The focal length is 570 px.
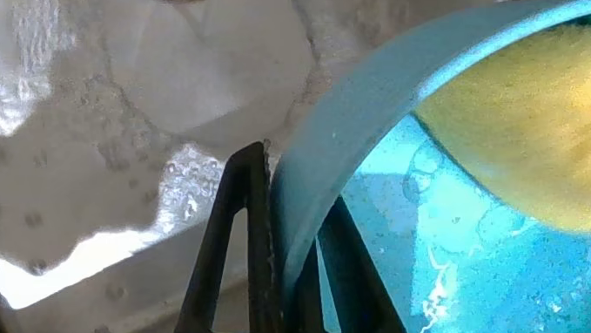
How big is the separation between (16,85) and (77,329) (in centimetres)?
18.3

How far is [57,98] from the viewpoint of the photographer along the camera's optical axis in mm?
400

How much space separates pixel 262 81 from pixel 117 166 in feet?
0.436

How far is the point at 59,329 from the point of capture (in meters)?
0.381

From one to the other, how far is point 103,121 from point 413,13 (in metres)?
0.271

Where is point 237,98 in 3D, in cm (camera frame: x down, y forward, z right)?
(-5.3, 44.5, -4.7)

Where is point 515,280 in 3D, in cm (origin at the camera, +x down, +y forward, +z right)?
(3.5, 18.3, 6.7)

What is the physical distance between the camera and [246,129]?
44.5cm

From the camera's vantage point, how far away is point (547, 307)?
0.183 m

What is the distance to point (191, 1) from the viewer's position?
1.451ft

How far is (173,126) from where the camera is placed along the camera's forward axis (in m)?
0.426

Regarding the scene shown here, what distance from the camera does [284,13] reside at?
1.523 ft

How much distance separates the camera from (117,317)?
1.300 feet

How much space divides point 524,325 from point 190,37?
13.11 inches

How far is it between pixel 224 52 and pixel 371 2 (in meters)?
0.132

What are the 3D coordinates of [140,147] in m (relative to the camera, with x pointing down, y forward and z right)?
(-0.014, 0.416, -0.117)

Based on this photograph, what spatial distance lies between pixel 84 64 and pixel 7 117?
2.72 inches

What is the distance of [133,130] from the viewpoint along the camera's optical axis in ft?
1.364
